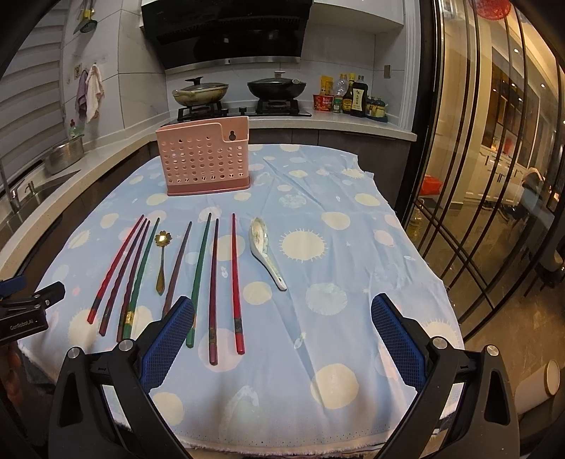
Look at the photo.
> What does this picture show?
A kitchen with a cloth-covered table holding chopsticks, two spoons and a pink perforated holder, with a stove and counter behind it.
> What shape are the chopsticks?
Long, thin and straight
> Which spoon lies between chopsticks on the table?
The gold spoon lies between chopsticks.
> How far back from the lens is the blue dotted tablecloth located at column 353, row 317? Use cm.
Its depth is about 22.3 cm.
